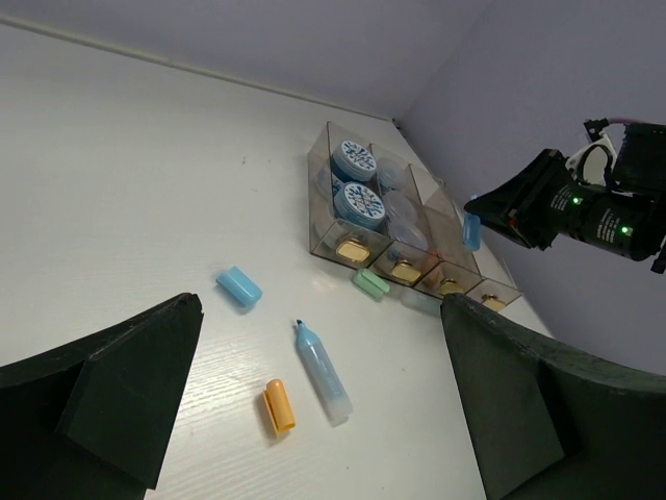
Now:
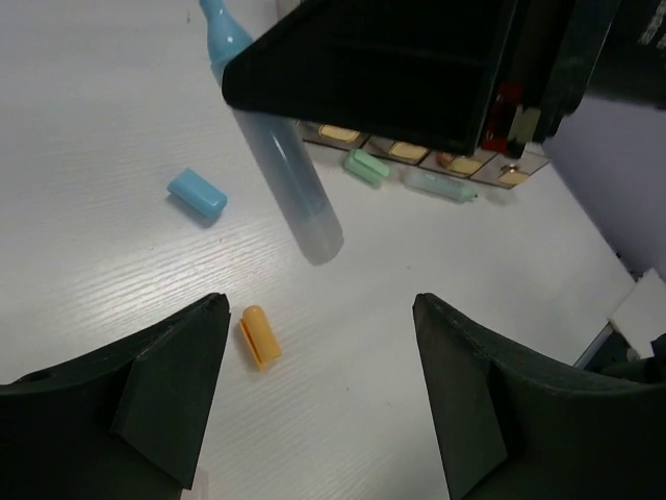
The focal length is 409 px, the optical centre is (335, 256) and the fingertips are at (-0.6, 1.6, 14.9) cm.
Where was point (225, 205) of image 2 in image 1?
[260, 298]
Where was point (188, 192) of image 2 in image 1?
[233, 284]
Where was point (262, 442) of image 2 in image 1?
out of view
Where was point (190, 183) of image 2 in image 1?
[235, 277]
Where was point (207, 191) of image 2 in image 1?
[248, 285]
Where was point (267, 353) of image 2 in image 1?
[284, 422]
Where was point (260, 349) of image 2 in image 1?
[278, 418]
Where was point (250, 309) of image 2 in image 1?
[272, 383]
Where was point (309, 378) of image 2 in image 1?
[316, 452]
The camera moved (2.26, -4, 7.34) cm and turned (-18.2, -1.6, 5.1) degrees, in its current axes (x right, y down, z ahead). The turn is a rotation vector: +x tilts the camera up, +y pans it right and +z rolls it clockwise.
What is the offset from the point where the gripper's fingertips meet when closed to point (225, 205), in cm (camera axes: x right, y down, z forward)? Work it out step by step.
Same point in image 1: (260, 298)
Lens distortion: small
Corrected for the turn = (260, 298) rotated by (18.2, 1.6, -5.1) degrees = (269, 173)
Disparity in x = 269 - 225 = 44 px
Pixels from centre = 269 - 335 = -66 px
Depth = (focal length · move right - pixels from centre · move ahead) / disparity = (409 · 2.26 - (-66) · 7.34) / 44 = (924.34 - (-484.44)) / 44 = 1408.78 / 44 = 32.0 cm
Right of the camera = (x - centre x) · depth / focal length = (225 - 335) · 32.0 / 409 = -8.6 cm
Down from the camera = (y - centre y) · depth / focal length = (205 - 256) · 32.0 / 409 = -4.0 cm
From the fingertips = (right, down, depth) - fingertips = (-8.6, -4.0, 32.0) - (-0.6, 1.6, 14.9) = (-8.0, -5.6, 17.1) cm
Between the fingers? no
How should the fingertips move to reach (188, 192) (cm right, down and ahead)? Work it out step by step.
Same point in image 1: (233, 284)
Lens distortion: small
Corrected for the turn = (233, 284) rotated by (18.2, 1.6, -5.1) degrees = (240, 161)
Disparity in x = 240 - 188 = 52 px
Pixels from centre = 240 - 335 = -95 px
Depth = (focal length · move right - pixels from centre · move ahead) / disparity = (409 · 2.26 - (-95) · 7.34) / 52 = (924.34 - (-697.3)) / 52 = 1621.64 / 52 = 31.2 cm
Right of the camera = (x - centre x) · depth / focal length = (188 - 335) · 31.2 / 409 = -11.2 cm
Down from the camera = (y - centre y) · depth / focal length = (192 - 256) · 31.2 / 409 = -4.9 cm
From the fingertips = (right, down, depth) - fingertips = (-11.2, -4.9, 31.2) - (-0.6, 1.6, 14.9) = (-10.6, -6.5, 16.3) cm
Between the fingers? no
